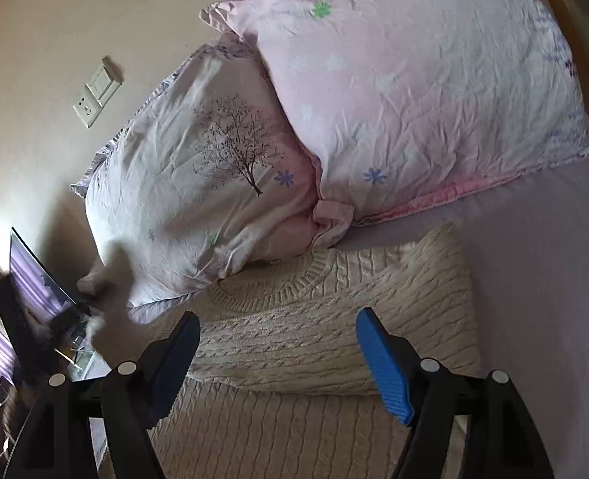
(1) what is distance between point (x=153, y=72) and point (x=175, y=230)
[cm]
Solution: roughly 31.0 centimeters
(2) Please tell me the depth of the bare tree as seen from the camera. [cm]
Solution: roughly 32.5 centimeters
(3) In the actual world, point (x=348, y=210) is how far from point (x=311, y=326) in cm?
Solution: roughly 14.5 centimeters
